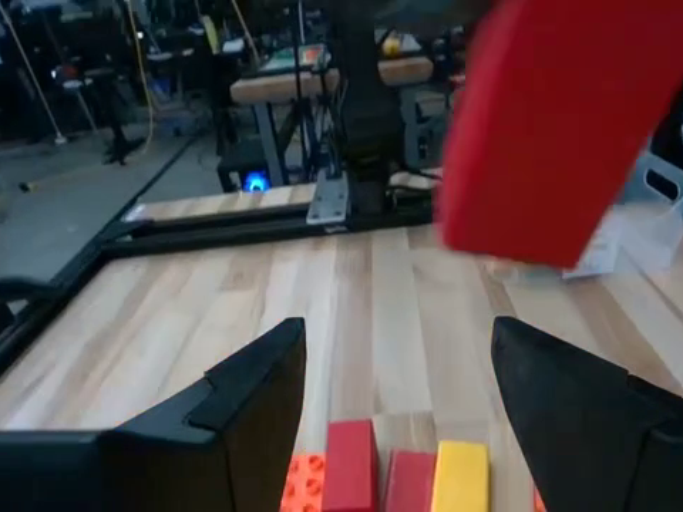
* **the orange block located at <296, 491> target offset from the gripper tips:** Left 1.8 inches, down 6.6 inches and forward 4.5 inches
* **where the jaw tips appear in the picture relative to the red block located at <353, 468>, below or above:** Above
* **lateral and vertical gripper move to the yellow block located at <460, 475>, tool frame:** Right 1.9 inches and down 5.8 inches
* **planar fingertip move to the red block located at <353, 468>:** Left 0.5 inches and down 6.1 inches
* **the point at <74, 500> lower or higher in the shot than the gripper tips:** Lower
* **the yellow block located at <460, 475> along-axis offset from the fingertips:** 4.1 inches
